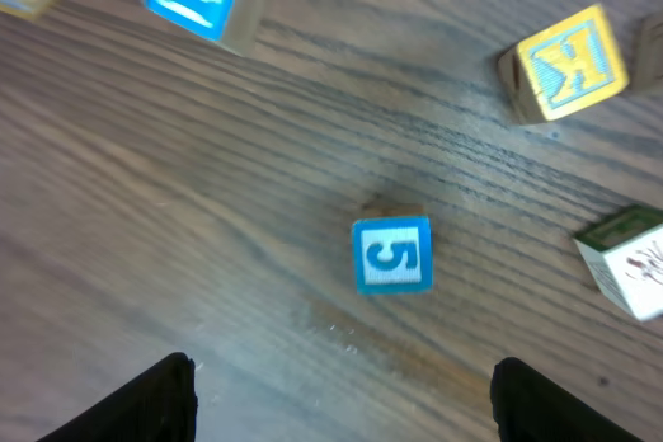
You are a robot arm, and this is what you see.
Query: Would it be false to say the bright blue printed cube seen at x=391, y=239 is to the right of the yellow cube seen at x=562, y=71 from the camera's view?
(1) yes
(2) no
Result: (1)
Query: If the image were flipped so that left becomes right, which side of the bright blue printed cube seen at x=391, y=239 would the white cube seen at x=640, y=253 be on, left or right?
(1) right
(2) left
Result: (2)
